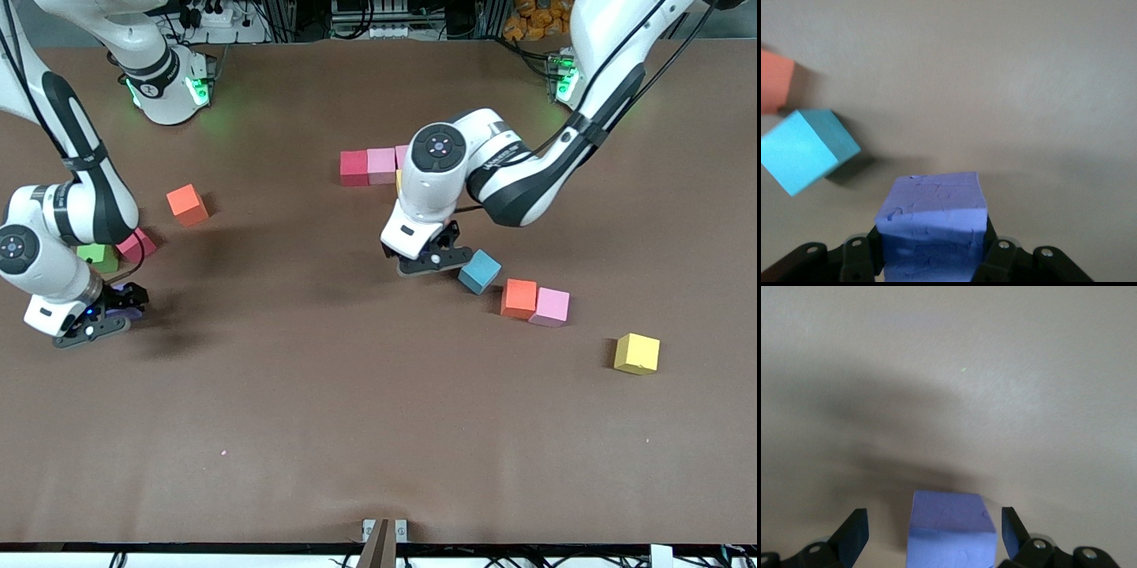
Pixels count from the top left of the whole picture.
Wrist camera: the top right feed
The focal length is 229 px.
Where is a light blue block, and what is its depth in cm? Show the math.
Location: (805, 150)
Edge pixels: (784, 120), (825, 175)
Apparent size = √((825 - 784)² + (175 - 120)²) = 69 px
Physical size ≈ 6.2 cm
Depth = focal length · physical size / apparent size = 229 · 6.2 / 69 = 20.6 cm
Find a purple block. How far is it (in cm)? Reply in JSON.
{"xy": [932, 225], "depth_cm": 11.7}
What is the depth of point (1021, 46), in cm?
25.3
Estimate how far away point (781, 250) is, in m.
0.291
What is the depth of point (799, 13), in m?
0.244
